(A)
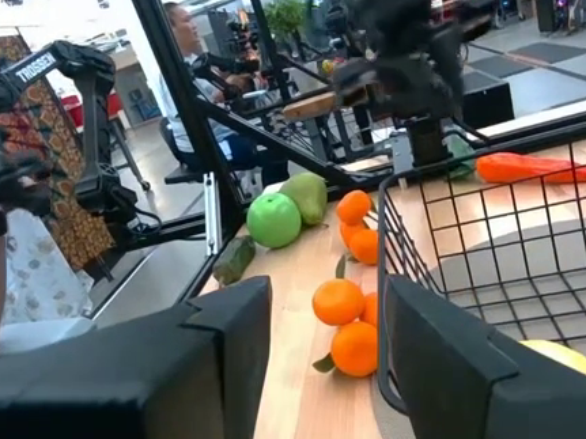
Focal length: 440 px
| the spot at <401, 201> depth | 64.7 cm |
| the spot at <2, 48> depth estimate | 245.2 cm |
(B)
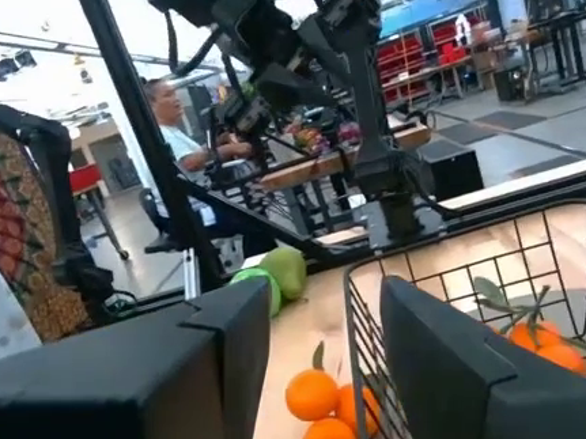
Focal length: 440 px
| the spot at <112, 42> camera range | 69.1 cm |
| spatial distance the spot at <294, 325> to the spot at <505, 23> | 493.1 cm |
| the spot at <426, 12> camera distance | 440.3 cm |
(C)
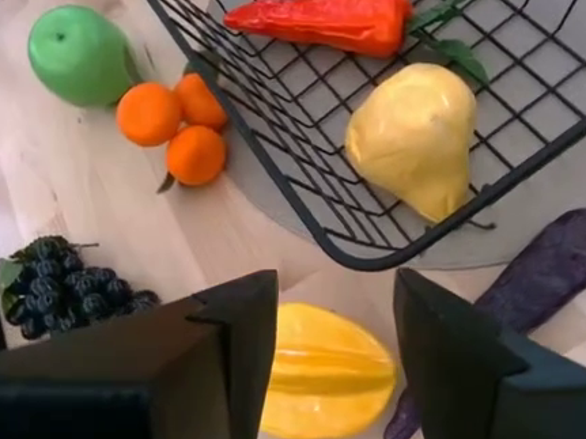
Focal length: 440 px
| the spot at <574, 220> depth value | 21.0 cm |
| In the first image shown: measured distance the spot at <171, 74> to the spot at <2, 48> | 238.1 cm |
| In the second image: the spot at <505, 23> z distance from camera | 448.9 cm |
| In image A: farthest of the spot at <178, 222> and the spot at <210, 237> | the spot at <178, 222> |
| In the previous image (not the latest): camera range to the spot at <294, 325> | 60.3 cm |
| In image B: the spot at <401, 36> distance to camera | 443.0 cm |
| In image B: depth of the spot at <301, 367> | 50.2 cm |
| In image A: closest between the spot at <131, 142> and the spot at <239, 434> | the spot at <239, 434> |
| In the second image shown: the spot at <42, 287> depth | 270.8 cm |
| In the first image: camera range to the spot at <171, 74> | 71.0 cm |
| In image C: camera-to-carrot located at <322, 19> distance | 30.1 cm |
